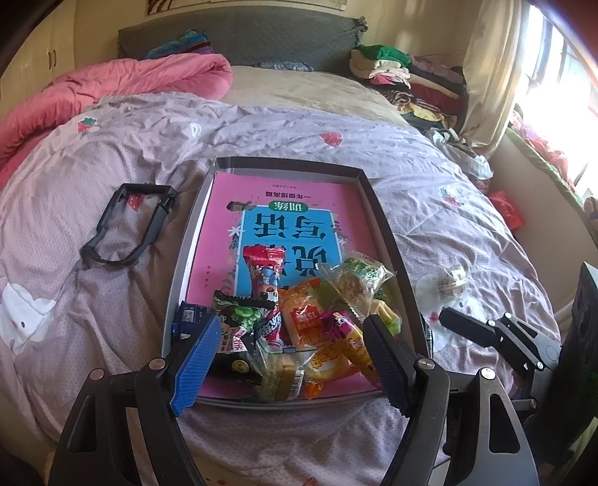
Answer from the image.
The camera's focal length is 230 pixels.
Input: What's the range from the camera to the red-topped pack at [264, 269], in inches?
Output: 7.4
Input: Please report the distance between the lens and the pink book at [224, 209]. (in inches)
Output: 10.9
Input: From the camera's point of view, is the lilac quilt at [112, 150] more than 22 inches away? Return a boolean.
Output: false
Input: Given the grey tray at [374, 203] and the green-black pack at [239, 318], return the one closer to the camera.
Output: green-black pack
Input: What's the depth to the spot at pixel [246, 208], in inches?
Output: 11.2
Input: Report the depth value at the orange pack at [307, 318]. (in inches)
Output: 7.2
Input: Is it the case that the spot at pixel [144, 104] is closer to the camera than the spot at pixel [322, 69]? Return a boolean.
Output: true
Input: What's the camera depth reading for the spot at pixel [299, 67], in inches?
Output: 51.7
